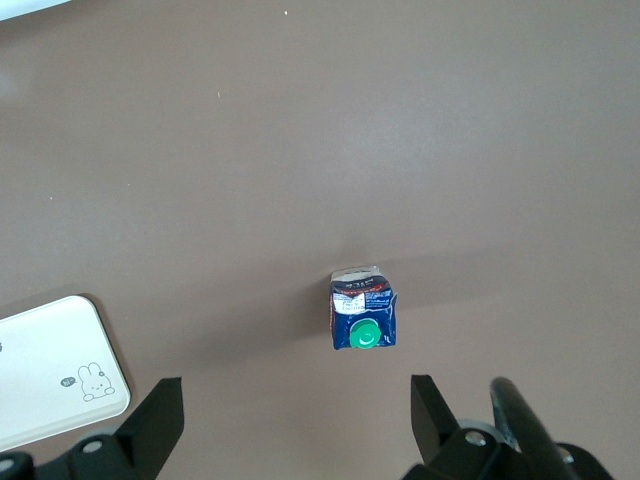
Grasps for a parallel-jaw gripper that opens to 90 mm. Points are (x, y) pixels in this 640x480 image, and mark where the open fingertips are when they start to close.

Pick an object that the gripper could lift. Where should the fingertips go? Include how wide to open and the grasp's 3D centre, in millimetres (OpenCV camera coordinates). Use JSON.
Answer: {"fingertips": [[324, 312], [401, 311]], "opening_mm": 90, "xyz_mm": [48, 84, 460]}

